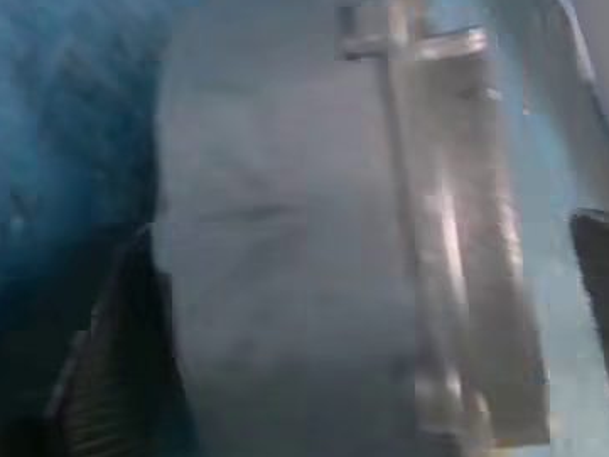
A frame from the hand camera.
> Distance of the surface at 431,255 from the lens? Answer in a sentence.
The camera sees the surface at 431,255 at a depth of 6.5cm.
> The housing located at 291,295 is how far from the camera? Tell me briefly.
The camera depth at the housing located at 291,295 is 6.6cm.
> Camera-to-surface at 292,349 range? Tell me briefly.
The depth of the surface at 292,349 is 6.6cm.
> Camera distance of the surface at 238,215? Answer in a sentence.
From the viewpoint of this photo, the surface at 238,215 is 6.8cm away.
